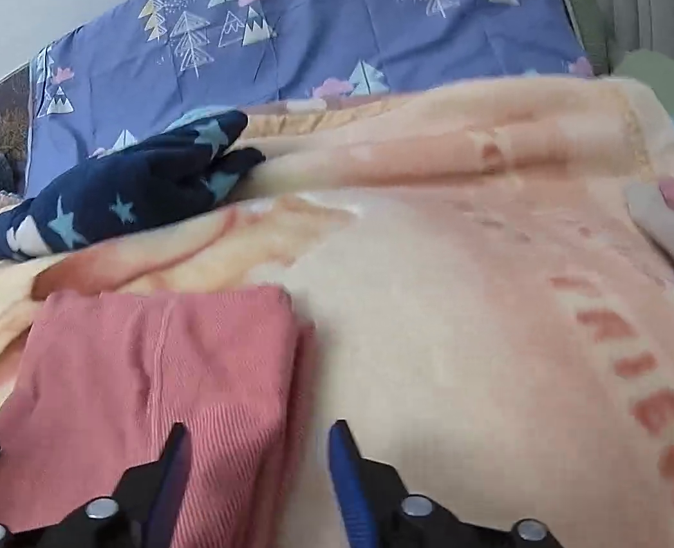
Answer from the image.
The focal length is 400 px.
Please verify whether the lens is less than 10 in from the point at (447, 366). yes
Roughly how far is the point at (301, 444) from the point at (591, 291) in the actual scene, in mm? 172 mm
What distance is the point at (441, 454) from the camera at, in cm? 13.6 cm
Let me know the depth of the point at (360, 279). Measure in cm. 22.3 cm
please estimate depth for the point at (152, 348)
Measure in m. 0.191 m
